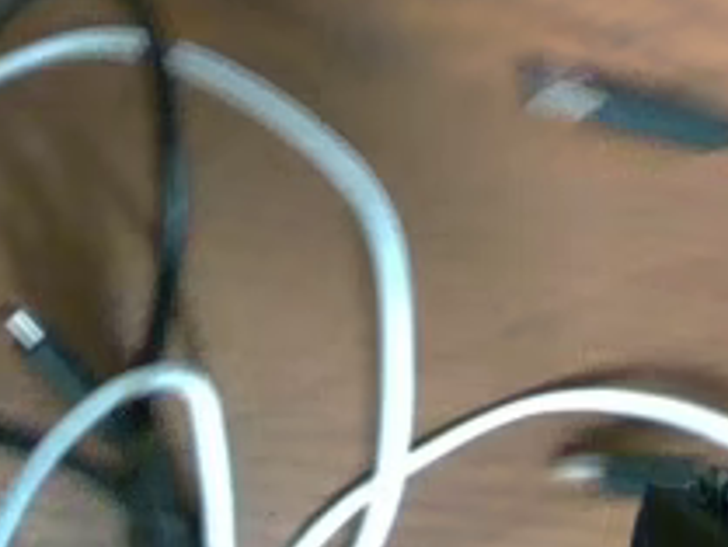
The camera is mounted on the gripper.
distance from camera to the spot at pixel column 301, row 290 (m):
0.23
the spot at pixel column 611, row 207 camera depth (m):
0.25
measured depth of the spot at pixel column 294, row 189 (m):
0.23
